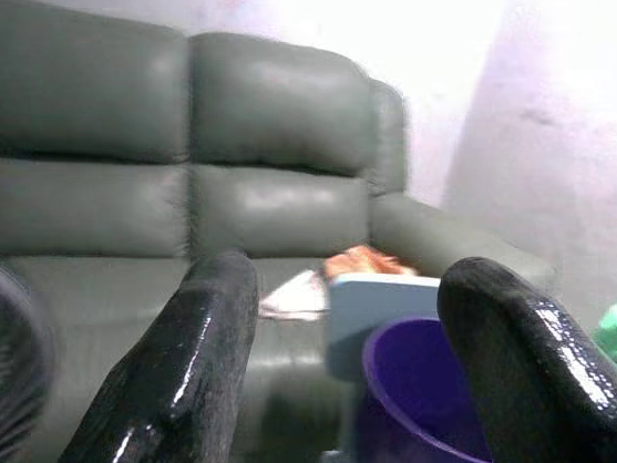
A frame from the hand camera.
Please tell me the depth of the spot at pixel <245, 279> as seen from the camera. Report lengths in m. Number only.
0.09

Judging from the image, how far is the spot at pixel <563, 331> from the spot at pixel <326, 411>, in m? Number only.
0.83

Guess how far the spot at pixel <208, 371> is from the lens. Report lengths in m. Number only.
0.06

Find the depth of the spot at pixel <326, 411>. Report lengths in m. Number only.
0.84

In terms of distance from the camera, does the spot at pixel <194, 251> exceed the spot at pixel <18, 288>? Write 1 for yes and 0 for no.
1

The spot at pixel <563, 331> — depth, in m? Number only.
0.07

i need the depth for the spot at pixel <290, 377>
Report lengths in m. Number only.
0.82

